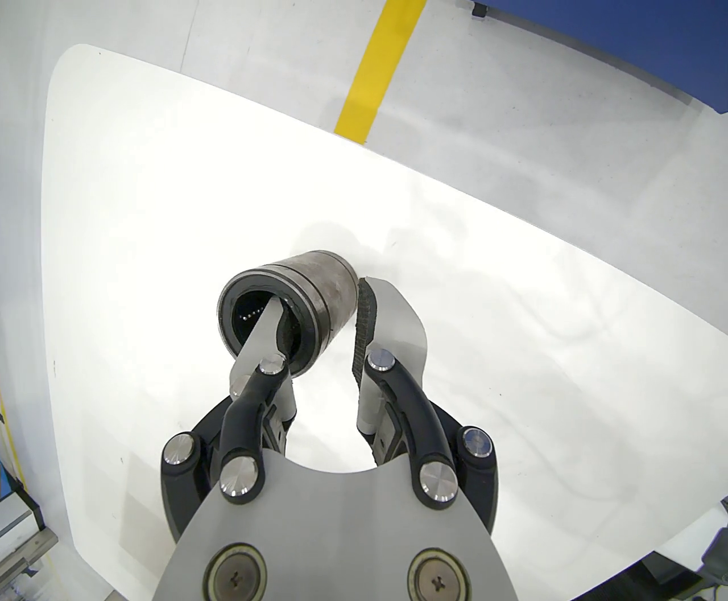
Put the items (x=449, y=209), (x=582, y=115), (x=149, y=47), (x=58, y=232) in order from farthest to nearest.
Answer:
(x=149, y=47)
(x=582, y=115)
(x=58, y=232)
(x=449, y=209)

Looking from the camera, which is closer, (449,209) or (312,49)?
(449,209)

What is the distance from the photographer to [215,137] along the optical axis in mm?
173

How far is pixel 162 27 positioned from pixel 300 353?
1410 millimetres

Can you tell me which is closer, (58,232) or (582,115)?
(58,232)

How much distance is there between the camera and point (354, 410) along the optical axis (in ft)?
0.648

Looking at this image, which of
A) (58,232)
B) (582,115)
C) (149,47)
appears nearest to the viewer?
(58,232)

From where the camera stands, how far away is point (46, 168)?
22.2 cm

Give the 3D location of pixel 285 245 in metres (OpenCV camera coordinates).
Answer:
(-0.042, -0.027, 0.182)

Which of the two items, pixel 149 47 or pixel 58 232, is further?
pixel 149 47

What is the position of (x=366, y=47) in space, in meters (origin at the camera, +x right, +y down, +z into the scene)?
(0.056, -0.676, 0.750)

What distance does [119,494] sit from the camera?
0.338 metres

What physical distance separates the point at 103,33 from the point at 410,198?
5.297ft

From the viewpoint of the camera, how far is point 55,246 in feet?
0.801

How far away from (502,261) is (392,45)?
876 mm

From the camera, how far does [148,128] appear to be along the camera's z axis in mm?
185

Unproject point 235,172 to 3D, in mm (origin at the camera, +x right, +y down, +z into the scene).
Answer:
(-72, -73, 176)

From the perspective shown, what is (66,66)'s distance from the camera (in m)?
0.190

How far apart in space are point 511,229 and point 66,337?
1.347 feet

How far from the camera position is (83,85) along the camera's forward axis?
0.624ft

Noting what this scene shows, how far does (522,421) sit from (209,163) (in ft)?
0.850

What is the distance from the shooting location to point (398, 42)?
0.720 meters

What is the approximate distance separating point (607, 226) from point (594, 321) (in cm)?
80.3
